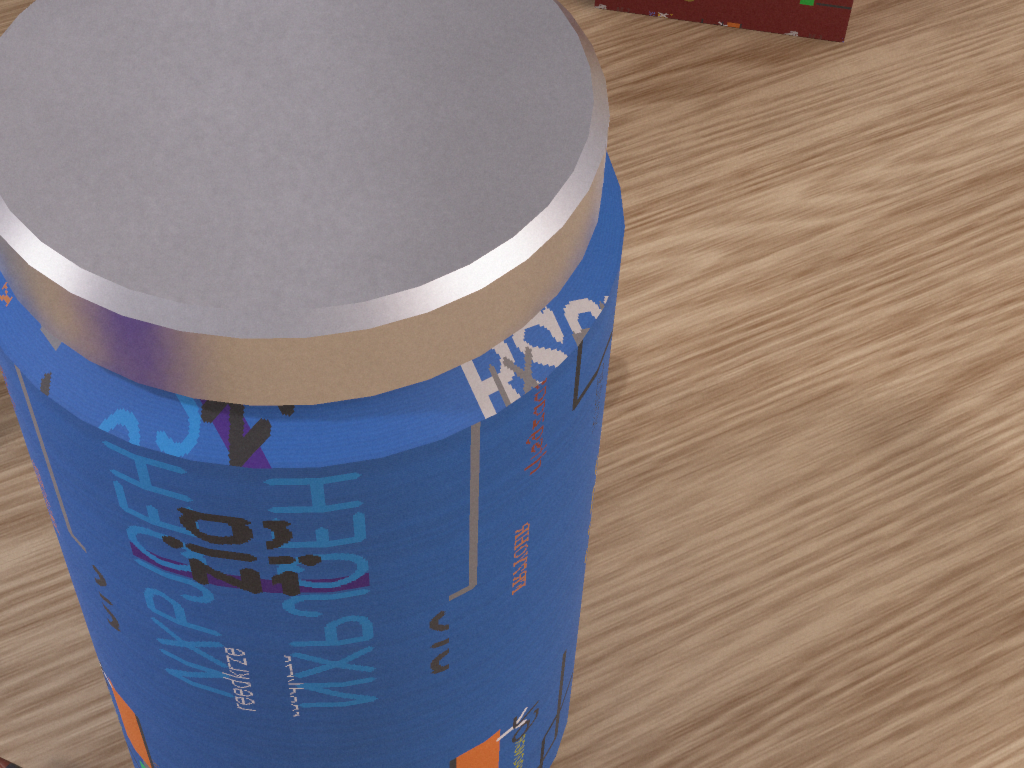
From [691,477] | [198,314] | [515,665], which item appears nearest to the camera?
[198,314]

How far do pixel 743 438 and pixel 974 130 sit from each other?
0.391ft

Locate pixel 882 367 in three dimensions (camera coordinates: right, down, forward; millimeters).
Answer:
(81, -4, 353)

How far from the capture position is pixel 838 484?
1.091ft

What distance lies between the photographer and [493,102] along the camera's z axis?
18.7 cm

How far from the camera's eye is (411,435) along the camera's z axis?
18.0 centimetres

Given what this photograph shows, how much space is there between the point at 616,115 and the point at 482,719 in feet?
0.670

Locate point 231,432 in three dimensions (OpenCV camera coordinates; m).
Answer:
(-0.031, 0.005, 0.177)

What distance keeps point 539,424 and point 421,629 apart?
36 mm

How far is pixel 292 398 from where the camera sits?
0.569 ft

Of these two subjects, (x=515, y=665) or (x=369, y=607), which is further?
(x=515, y=665)

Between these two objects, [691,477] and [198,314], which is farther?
[691,477]

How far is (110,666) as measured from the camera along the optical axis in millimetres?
241

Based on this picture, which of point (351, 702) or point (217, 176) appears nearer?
point (217, 176)

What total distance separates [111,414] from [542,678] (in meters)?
0.095

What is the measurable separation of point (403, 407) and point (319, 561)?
0.025 m

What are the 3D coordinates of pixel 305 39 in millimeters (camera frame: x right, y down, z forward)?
(-25, -41, 193)

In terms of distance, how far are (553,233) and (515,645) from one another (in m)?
0.076

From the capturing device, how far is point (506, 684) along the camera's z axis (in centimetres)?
23.7

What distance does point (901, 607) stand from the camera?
31.4 centimetres

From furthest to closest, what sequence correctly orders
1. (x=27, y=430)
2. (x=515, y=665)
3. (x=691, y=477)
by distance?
(x=691, y=477), (x=515, y=665), (x=27, y=430)

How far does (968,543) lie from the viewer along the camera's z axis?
324 mm

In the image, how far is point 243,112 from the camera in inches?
7.27
